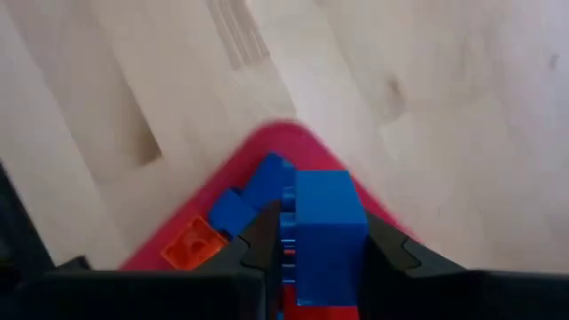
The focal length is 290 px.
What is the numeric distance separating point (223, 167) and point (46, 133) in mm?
114

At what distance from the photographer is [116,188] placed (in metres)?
0.19

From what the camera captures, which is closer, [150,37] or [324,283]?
[324,283]

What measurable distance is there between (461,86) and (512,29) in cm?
6.0

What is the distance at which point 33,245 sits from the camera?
181mm

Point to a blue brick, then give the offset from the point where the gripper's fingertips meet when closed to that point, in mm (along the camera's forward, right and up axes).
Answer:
(324, 232), offset (-32, 0, 0)

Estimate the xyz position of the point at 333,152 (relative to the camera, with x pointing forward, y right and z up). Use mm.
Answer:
(200, 33, 6)

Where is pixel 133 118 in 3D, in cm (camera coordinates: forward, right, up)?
(18.8, -10.0, 2.8)

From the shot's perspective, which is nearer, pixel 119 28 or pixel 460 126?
pixel 119 28

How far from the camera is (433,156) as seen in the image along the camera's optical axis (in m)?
0.21

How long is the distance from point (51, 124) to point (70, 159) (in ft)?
0.08

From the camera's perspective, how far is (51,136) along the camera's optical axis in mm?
183

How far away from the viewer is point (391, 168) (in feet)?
0.67

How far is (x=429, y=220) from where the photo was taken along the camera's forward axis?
8.11 inches

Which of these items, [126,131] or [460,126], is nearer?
[126,131]

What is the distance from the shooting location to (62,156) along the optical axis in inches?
7.22

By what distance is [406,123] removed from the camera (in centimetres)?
20.5

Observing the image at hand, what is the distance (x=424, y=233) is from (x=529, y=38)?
0.546ft

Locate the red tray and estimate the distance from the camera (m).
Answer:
(293,146), 0.196 m
